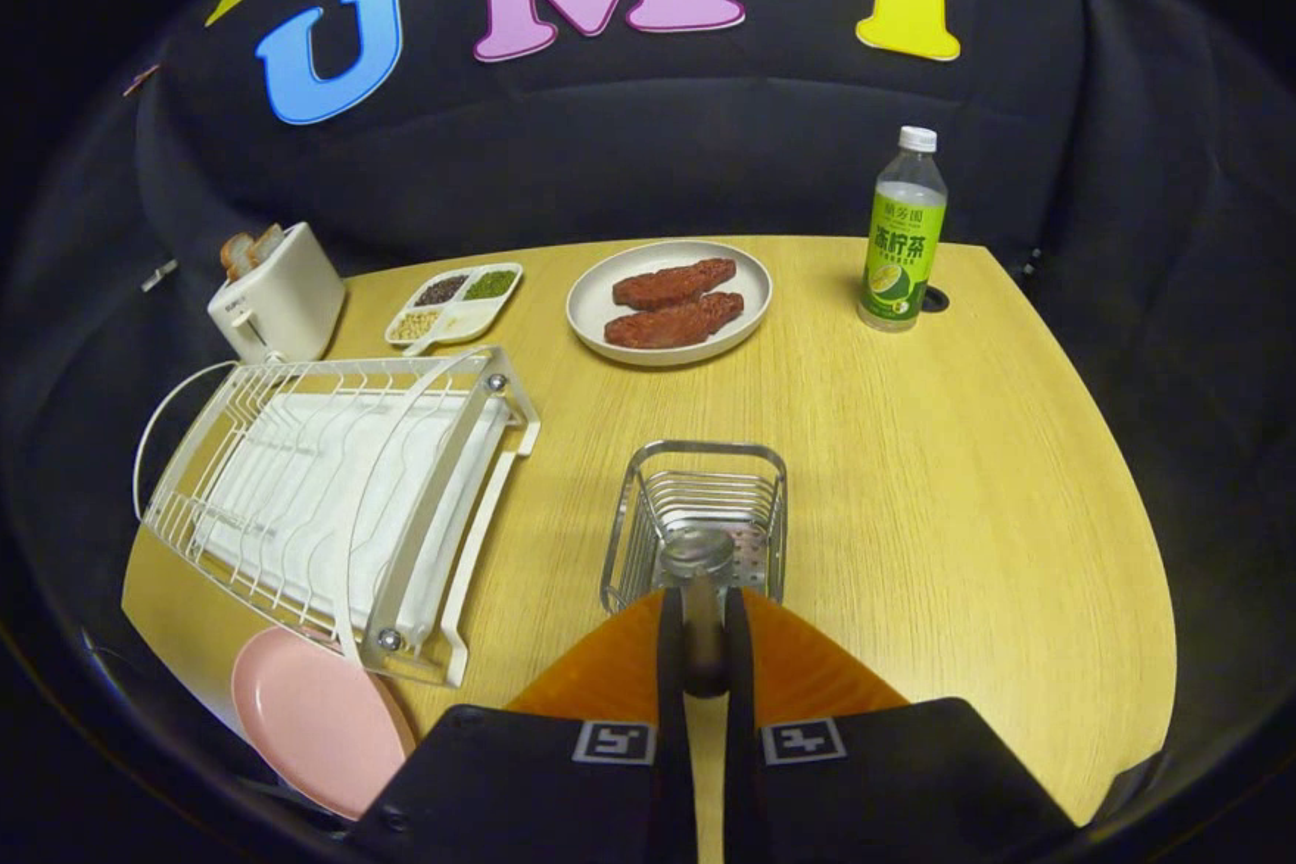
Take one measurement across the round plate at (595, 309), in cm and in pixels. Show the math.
Real size: about 19.5 cm
Edges: (567, 303), (768, 303)
Size in pixels = 768 - 567 = 201 px
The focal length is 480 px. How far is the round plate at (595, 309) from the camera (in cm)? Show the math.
Depth = focal length * real size / size in pixels = 480 * 19.5 / 201 = 46.6 cm
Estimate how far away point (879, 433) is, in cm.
33.5
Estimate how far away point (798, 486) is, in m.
0.31
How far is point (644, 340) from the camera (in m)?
0.40
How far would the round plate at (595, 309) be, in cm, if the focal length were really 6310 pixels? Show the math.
Depth = focal length * real size / size in pixels = 6310 * 19.5 / 201 = 612.2 cm
